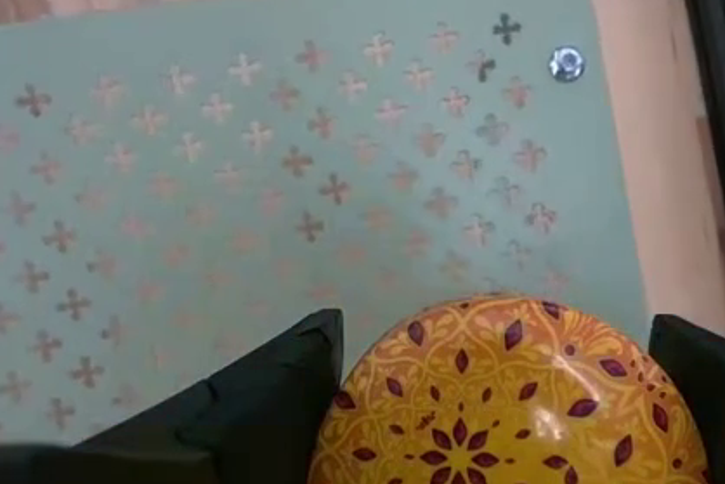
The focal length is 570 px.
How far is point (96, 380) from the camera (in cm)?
12.7
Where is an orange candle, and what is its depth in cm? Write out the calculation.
Location: (507, 429)
Edges: (323, 422), (694, 422)
Size in the image = 694 - 323 = 371 px
Actual size ~ 5.3 cm
Distance = focal length * actual size / size in the image = 570 * 5.3 / 371 = 8.1 cm
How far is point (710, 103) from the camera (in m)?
0.288
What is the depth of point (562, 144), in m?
0.139
